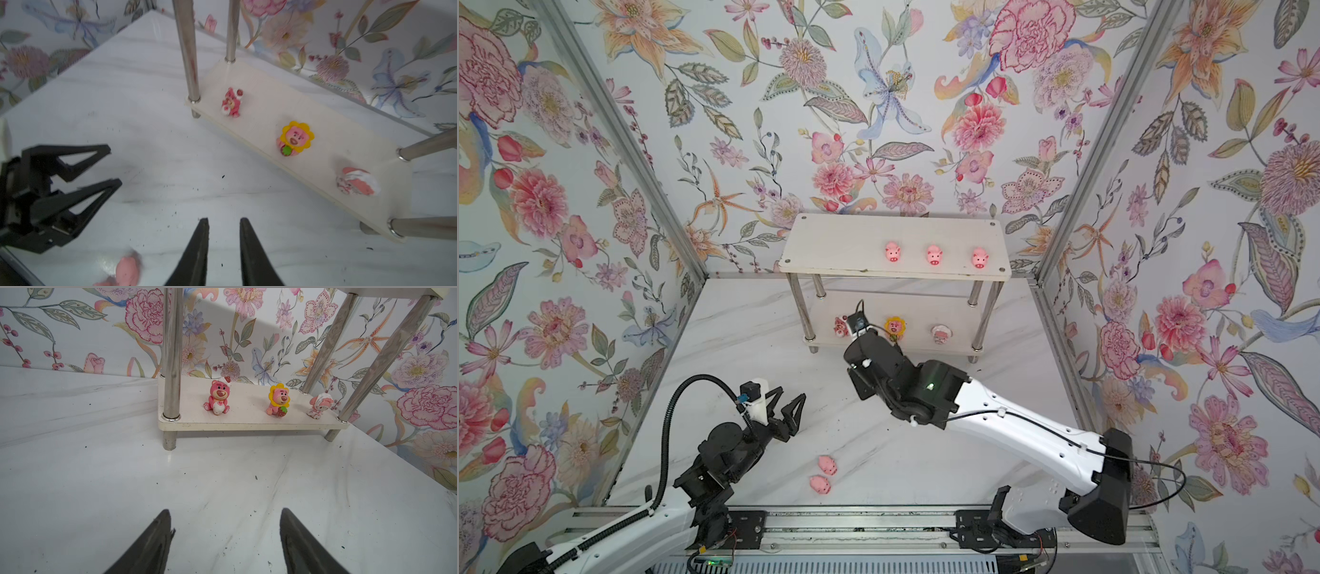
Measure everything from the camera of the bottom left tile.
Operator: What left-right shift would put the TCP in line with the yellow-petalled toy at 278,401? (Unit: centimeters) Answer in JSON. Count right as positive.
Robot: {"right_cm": 11.7}
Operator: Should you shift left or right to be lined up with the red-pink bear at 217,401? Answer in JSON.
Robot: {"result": "left"}
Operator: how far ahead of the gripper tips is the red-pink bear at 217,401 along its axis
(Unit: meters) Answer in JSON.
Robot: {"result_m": 0.230}
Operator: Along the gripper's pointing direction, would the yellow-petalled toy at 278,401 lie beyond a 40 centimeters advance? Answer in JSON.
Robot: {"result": false}
